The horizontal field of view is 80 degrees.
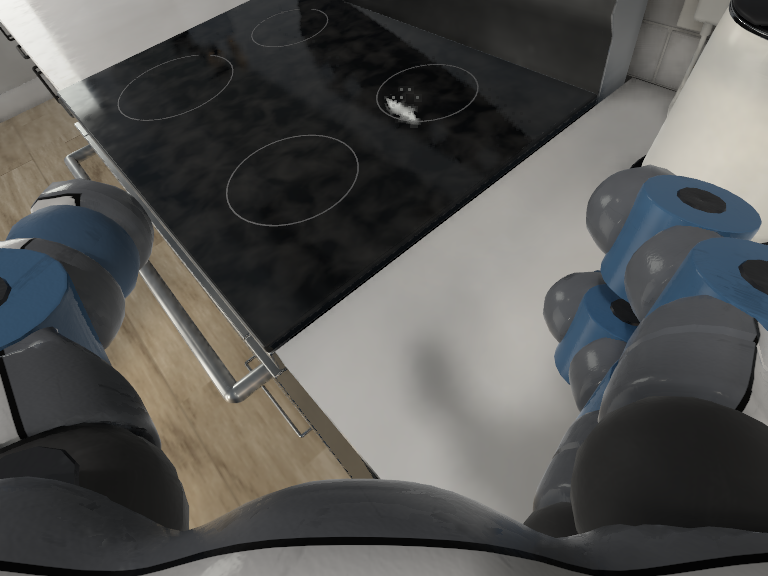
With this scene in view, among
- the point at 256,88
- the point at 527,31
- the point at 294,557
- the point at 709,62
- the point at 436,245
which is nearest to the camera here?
the point at 294,557

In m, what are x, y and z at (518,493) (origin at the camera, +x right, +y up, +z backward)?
(0.108, -0.165, -0.368)

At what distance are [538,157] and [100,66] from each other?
0.930 meters

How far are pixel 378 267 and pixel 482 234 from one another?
12.8cm

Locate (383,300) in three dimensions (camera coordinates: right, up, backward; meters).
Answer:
(-0.001, -0.014, -0.501)

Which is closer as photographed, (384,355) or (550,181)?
(384,355)

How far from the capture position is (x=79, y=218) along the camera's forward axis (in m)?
0.089

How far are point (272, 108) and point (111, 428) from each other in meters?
0.774

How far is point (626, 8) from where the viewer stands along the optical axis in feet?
1.869

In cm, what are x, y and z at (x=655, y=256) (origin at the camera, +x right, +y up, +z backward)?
(4.9, 0.6, -8.3)

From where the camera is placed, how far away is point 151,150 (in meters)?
0.731

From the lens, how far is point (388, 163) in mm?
626

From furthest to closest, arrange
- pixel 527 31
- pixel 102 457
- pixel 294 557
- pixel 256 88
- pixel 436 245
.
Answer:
1. pixel 256 88
2. pixel 527 31
3. pixel 436 245
4. pixel 102 457
5. pixel 294 557

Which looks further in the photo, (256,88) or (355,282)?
(256,88)

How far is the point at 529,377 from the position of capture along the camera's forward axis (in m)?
0.424

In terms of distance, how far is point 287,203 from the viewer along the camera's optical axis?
60.7cm

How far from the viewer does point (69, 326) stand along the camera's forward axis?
0.073 m

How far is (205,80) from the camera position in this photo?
84.5 cm

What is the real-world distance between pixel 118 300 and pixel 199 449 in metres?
1.489

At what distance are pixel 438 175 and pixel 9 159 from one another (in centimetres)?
301.0

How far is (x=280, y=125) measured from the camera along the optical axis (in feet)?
2.362

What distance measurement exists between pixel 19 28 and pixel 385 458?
4.807 ft

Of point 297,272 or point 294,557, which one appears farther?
point 297,272
